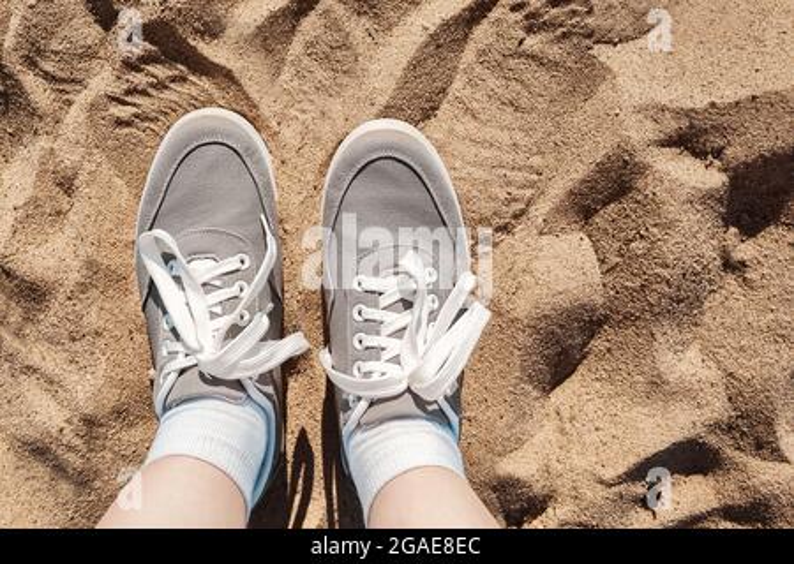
the white ankle sock at (219, 439) depth from viewpoint (cm) = 75.8
the shoe tongue at (408, 399) depth (from camera) (cm) = 79.6
range to the spot at pixel (87, 22) (cm) = 80.9
the gray sneaker at (214, 270) camera distance (cm) = 83.7
the shoe tongue at (408, 399) distance from the spot at pixel (434, 182) (cm) = 15.1
measured distance the gray sneaker at (214, 270) to the white ankle sock at (219, 439) (cm) = 13.2
the spot at pixel (434, 182) depth value (cm) = 83.8
